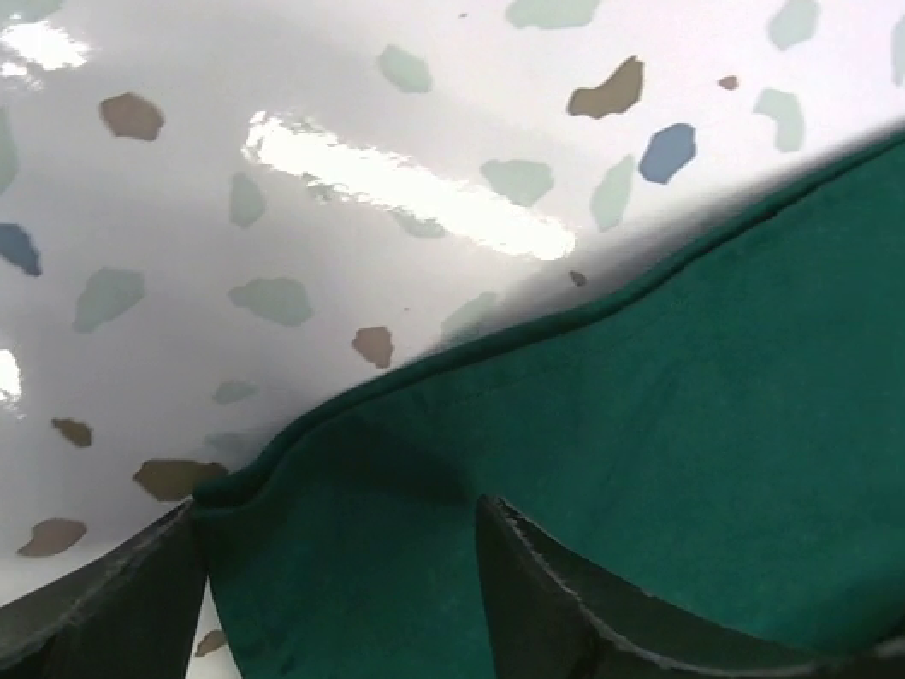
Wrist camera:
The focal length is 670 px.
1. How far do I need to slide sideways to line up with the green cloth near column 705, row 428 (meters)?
right by 0.101 meters
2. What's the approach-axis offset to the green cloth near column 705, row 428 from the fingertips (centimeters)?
3.7 centimeters
